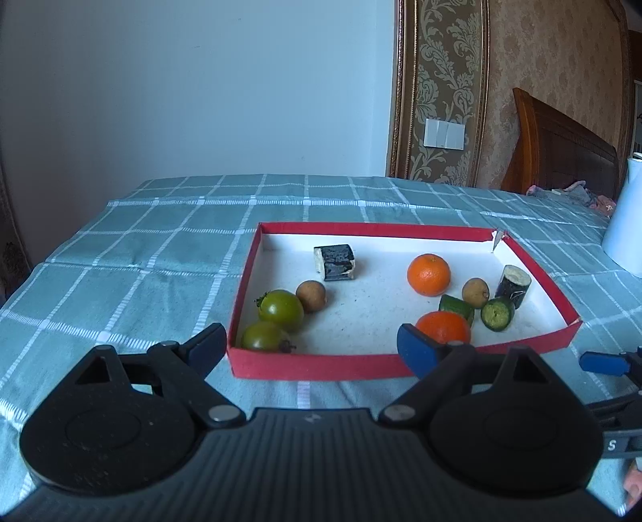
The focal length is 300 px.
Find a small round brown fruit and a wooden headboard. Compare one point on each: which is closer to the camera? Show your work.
Small round brown fruit: at (311, 292), depth ≈ 25.0 cm
Wooden headboard: at (556, 153), depth ≈ 98.3 cm
Comparison: 25.0 < 98.3
Answer: small round brown fruit
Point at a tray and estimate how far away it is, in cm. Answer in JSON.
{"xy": [346, 341], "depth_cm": 22.9}
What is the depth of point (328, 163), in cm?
88.0
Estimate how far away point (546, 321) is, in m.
0.239
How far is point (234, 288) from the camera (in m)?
0.287
